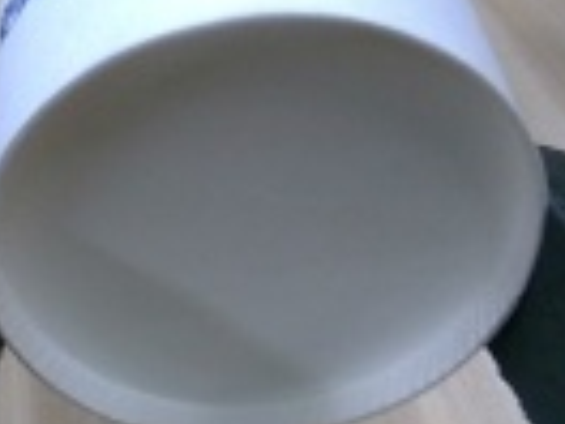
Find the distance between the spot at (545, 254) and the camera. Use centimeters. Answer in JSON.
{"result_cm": 8.9}
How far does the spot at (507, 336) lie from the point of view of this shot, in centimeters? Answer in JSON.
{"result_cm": 9.8}
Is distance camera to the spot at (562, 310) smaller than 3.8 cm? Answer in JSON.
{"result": false}
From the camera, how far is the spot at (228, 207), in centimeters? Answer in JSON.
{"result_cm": 7.6}
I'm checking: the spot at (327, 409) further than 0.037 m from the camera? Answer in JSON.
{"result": true}
